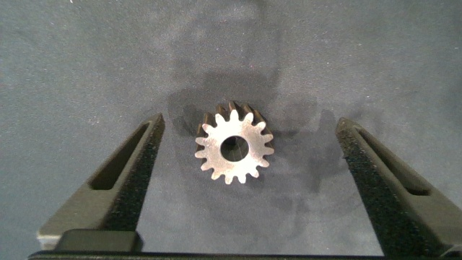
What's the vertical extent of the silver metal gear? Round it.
Its top is 1 in up.
